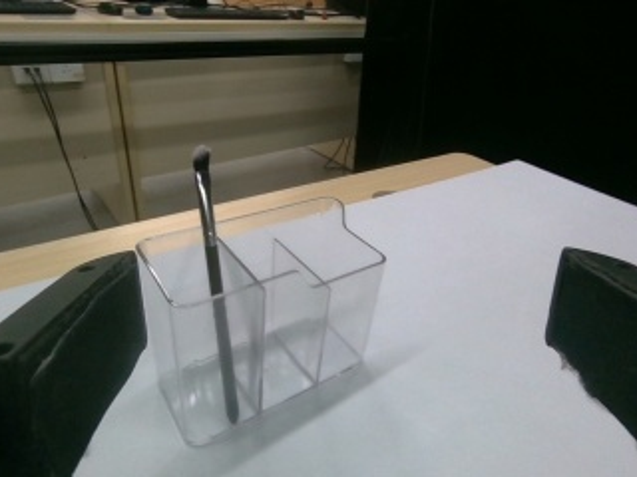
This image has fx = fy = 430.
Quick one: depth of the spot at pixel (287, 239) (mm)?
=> Estimated at 275 mm.
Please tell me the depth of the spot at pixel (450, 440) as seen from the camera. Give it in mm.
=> The camera is 253 mm from the spot at pixel (450, 440).
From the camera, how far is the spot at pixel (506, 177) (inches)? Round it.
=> That's 24 in.
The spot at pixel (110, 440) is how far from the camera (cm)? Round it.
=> I'd say 23 cm.
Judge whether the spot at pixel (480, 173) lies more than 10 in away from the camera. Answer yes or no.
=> Yes.
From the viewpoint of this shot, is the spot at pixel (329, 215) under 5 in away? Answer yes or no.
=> No.
